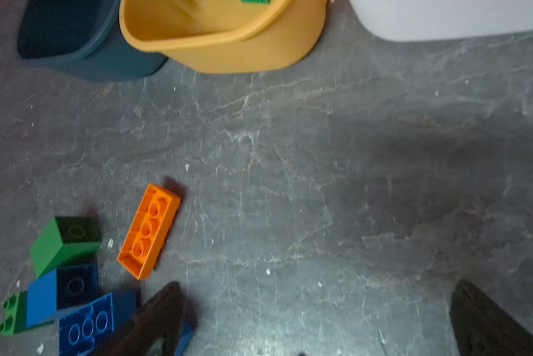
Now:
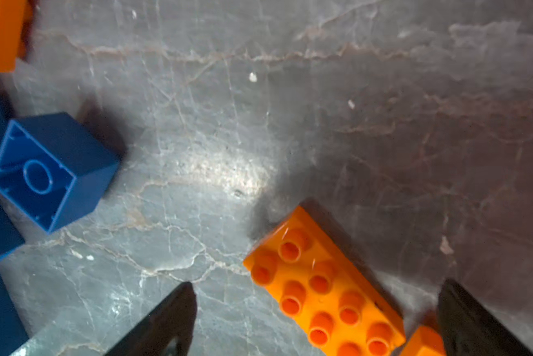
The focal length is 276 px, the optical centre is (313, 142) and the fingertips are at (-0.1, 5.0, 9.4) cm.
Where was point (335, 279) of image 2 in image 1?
out of view
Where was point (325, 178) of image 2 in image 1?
[311, 336]
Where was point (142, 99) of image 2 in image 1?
[210, 288]
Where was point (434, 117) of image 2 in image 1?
[365, 289]
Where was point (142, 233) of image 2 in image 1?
out of view
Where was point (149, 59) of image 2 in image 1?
[217, 265]
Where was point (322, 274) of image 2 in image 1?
out of view
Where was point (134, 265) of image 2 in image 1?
out of view
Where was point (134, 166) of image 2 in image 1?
[200, 334]
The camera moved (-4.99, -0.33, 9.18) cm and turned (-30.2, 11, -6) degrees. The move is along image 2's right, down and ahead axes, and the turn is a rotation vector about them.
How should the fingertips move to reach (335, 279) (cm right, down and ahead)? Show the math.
Same point in image 1: out of view, so can't triangulate
Depth by eye: about 10.7 cm
Right of the camera: about 0.8 cm
Down from the camera: about 5.0 cm
Offset = (right, down, depth) - fingertips = (0.8, 5.0, 10.7) - (-0.1, 5.0, 9.4) = (0.9, 0.0, 1.3) cm
Between the fingers? maybe
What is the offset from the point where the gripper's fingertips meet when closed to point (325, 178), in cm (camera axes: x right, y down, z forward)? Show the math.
Same point in image 1: (311, 336)
Lens distortion: small
With the camera's turn undone = (311, 336) rotated by (30.2, -11, 6) degrees = (251, 164)
Disparity in x = 251 - 325 = -74 px
Pixels from centre = 251 - 313 = -62 px
Depth = (focal length * move right - pixels from centre * move ahead) / disparity = (276 * (-4.99) - (-62) * 9.18) / (-74) = (-1377.24 - (-569.16)) / (-74) = -808.08 / (-74) = 10.9 cm
Right of the camera = (x - centre x) * depth / focal length = (325 - 313) * 10.9 / 276 = 0.5 cm
Down from the camera = (y - centre y) * depth / focal length = (178 - 142) * 10.9 / 276 = 1.4 cm
Offset = (right, down, depth) - fingertips = (0.5, 1.4, 10.9) - (-0.1, 5.0, 9.4) = (0.6, -3.6, 1.5) cm
Between the fingers? no
